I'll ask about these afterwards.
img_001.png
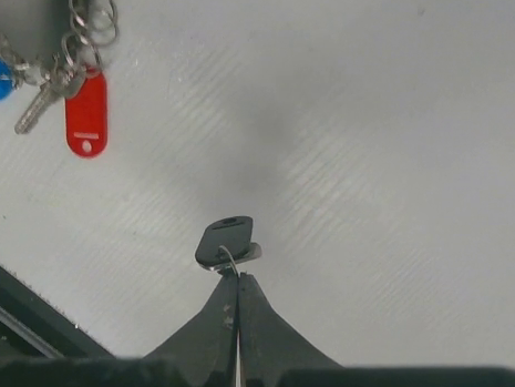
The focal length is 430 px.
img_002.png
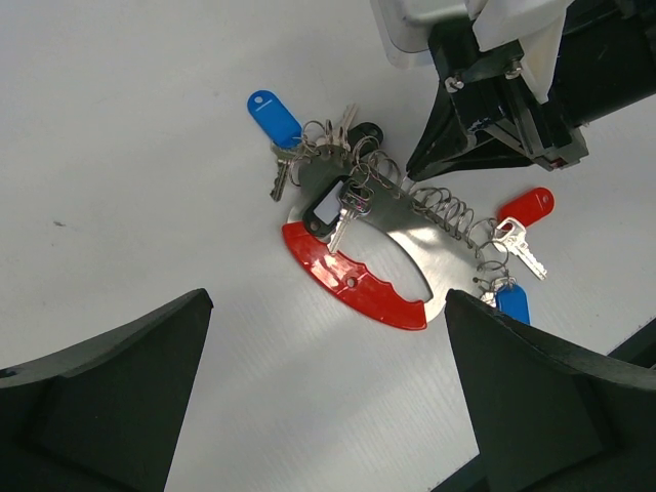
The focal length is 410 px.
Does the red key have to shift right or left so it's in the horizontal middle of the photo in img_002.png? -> left
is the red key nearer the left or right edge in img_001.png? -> left
